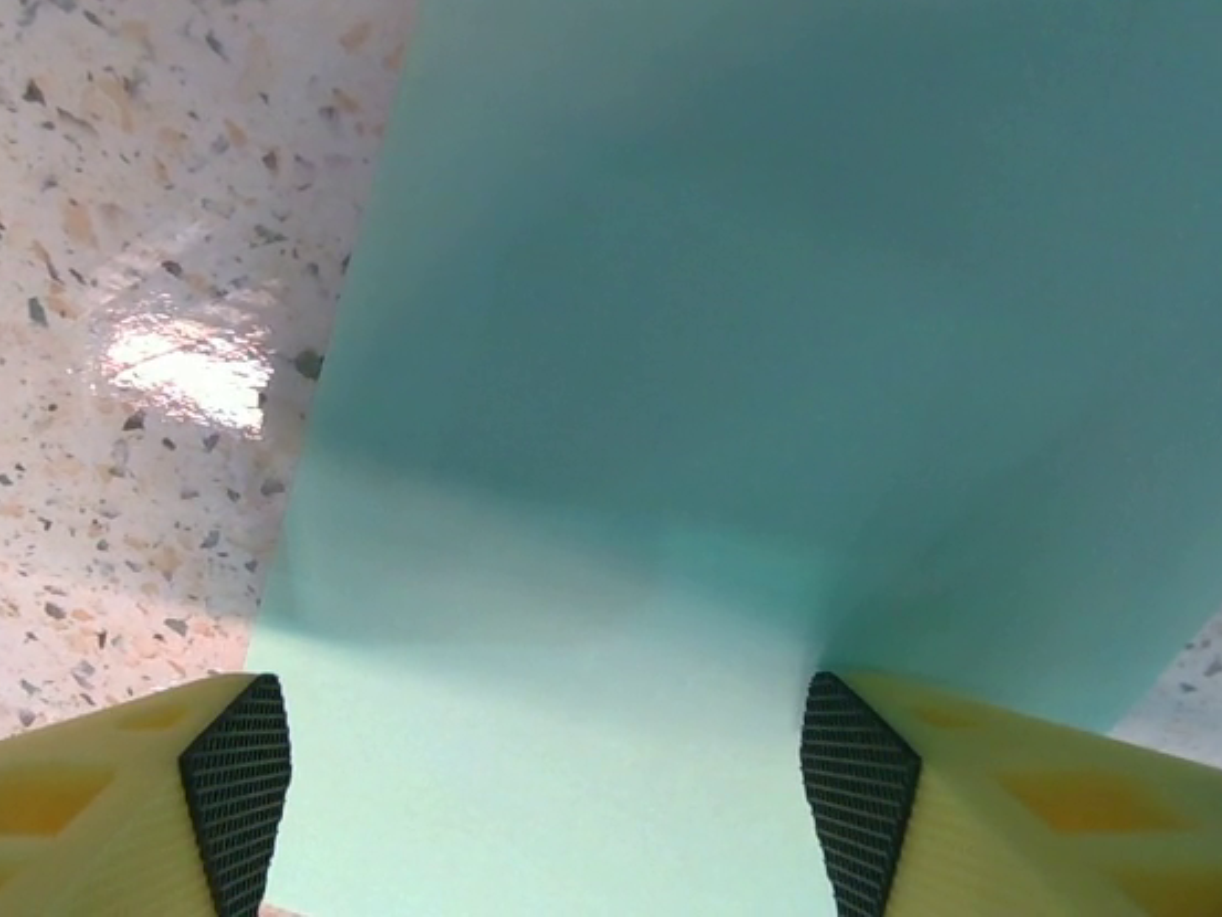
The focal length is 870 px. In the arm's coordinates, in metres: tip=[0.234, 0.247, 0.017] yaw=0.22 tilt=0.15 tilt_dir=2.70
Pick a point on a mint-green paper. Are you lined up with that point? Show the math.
Mint-green paper: at (787, 330)
Going straight down, the gripper lands at: (555, 658)
Error right in the image ≈ 0.023 m
Error up in the image ≈ 0.041 m
Image right, in the arm's axes = (cos(yaw), sin(yaw)) = (cos(0.22), sin(0.22)) = (0.976, 0.218)
Image up, in the arm's axes = (-sin(yaw), cos(yaw)) = (-0.218, 0.976)
Move = error right · image right + error up · image up = 0.023 · (0.976, 0.218) + 0.041 · (-0.218, 0.976) = (0.014, 0.045) m
Goal = tip + move = (0.234, 0.247) + (0.014, 0.045) = (0.248, 0.292) m
Distance to move = √(0.014² + 0.045²) = 0.047 m
Lined up (within 0.02 m)? 0.047 ≥ 0.02, so no
